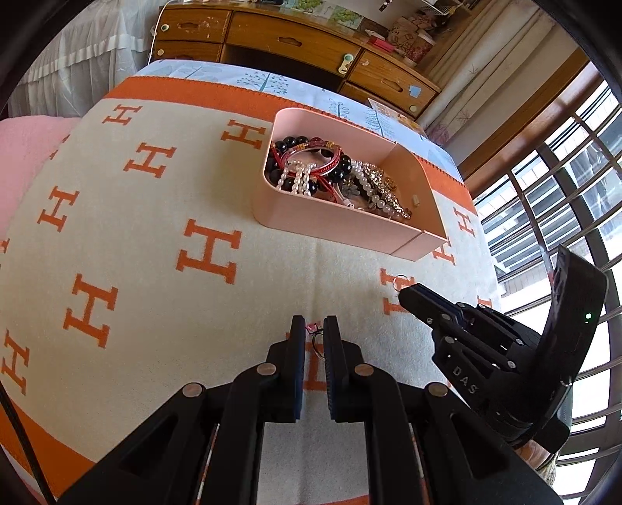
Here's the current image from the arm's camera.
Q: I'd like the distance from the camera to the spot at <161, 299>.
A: 14.2 centimeters.
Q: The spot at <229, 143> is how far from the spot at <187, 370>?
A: 21.6 centimeters.
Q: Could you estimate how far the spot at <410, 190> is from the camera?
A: 26.0 centimeters.
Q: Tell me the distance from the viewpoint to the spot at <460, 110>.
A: 66.1 centimeters.
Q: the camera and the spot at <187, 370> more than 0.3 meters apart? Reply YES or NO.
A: NO.
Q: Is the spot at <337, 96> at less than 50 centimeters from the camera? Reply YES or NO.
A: YES.
